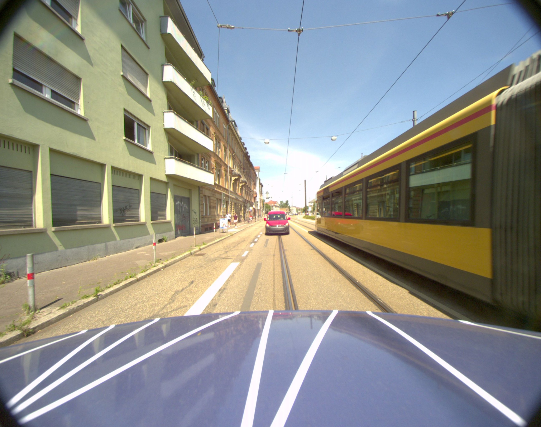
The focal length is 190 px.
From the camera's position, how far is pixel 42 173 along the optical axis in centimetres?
529

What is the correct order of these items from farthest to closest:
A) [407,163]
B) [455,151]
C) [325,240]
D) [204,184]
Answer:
[204,184] > [325,240] > [407,163] > [455,151]

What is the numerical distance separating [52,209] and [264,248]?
7.47m

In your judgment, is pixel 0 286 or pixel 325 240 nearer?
pixel 0 286

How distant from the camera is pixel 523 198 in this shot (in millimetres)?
2265

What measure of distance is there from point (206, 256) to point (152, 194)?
5.21 m

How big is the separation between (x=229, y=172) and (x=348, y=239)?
2279 cm

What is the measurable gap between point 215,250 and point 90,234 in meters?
4.63

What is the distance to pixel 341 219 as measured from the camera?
7.73m

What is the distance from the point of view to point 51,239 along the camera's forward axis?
550cm

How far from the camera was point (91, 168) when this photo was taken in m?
6.94

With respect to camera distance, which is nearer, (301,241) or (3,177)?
(3,177)

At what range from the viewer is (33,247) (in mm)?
5074

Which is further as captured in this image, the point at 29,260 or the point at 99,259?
the point at 99,259

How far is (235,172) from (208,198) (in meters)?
11.2

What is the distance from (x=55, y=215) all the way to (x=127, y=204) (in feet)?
9.47

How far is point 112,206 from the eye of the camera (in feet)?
25.6

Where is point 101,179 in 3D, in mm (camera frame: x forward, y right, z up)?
(7206, -6452, 1375)

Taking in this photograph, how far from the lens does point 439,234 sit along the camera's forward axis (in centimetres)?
314

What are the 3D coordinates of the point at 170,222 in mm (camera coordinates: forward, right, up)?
(11465, -6125, -418)

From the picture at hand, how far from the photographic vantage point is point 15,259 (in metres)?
4.73

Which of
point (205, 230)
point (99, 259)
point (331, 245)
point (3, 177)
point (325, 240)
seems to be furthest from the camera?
point (205, 230)

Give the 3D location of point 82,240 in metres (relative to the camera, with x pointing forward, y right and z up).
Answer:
(6.36, -6.32, -0.82)
